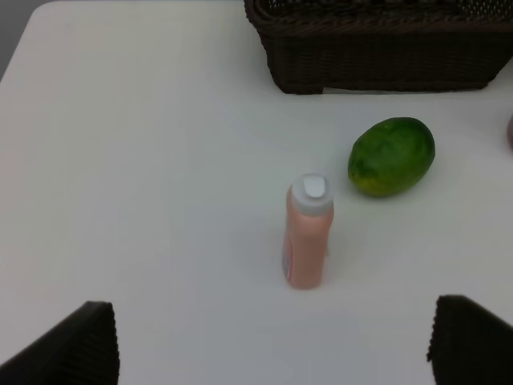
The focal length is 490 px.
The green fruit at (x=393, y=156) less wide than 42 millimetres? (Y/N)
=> N
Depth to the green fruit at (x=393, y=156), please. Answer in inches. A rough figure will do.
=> 16 inches or so.
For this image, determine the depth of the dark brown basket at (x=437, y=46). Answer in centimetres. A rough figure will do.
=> Close to 47 centimetres.
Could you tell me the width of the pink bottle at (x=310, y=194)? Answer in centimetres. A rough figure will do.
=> Just about 3 centimetres.
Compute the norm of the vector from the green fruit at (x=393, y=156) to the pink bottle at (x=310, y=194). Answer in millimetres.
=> I'd say 128 millimetres.
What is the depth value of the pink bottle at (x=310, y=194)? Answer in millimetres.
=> Estimated at 314 millimetres.
